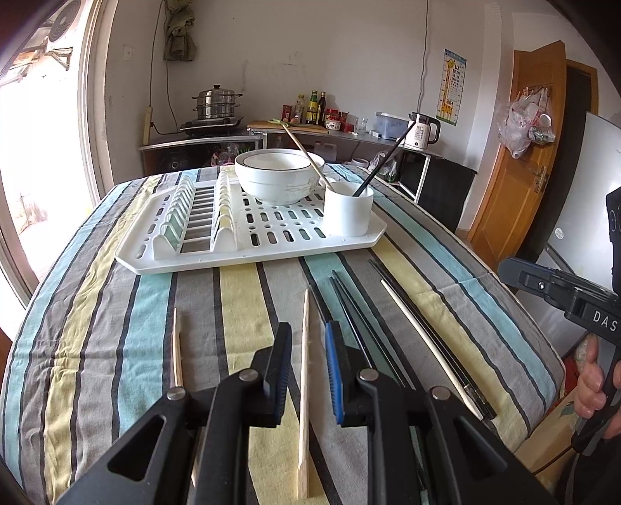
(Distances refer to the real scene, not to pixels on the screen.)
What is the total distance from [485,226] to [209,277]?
217.8 centimetres

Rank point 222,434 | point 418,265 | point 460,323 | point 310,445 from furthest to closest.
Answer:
point 418,265
point 460,323
point 310,445
point 222,434

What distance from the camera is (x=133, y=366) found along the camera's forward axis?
15.5cm

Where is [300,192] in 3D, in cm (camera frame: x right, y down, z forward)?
(-0.9, -11.9, 36.9)

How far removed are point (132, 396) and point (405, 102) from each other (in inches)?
80.11

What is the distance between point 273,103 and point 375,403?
175.2cm

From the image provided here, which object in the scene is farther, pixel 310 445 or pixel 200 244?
pixel 200 244

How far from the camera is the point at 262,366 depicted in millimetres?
87

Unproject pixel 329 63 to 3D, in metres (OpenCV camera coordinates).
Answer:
(0.158, -1.395, 1.194)

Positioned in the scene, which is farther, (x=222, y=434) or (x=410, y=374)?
(x=410, y=374)

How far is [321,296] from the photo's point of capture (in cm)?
25.1

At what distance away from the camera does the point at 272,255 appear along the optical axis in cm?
27.1

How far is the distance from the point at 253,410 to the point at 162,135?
5.489 feet

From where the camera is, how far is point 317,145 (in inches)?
57.64

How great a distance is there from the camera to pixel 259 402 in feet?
0.228

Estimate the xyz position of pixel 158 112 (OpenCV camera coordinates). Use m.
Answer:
(-0.935, -0.978, 1.051)

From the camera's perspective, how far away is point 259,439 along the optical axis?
0.133 m

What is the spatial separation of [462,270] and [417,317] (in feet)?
0.510

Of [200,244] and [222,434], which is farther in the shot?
[200,244]

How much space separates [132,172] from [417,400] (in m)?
1.474

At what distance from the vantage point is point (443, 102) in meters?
1.352

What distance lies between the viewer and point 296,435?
138 millimetres

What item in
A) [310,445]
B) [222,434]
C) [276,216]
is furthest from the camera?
[276,216]
